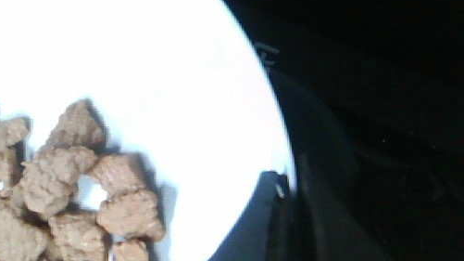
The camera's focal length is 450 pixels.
> From this photo, how wide is the meat at (130, 215)? Tell me briefly.
I'd put it at 1.7 centimeters.
> How far apart are the meat at (130, 215) and the plate at (105, 18) in real space, point to point? Tell me briefly.
~6.0 centimeters
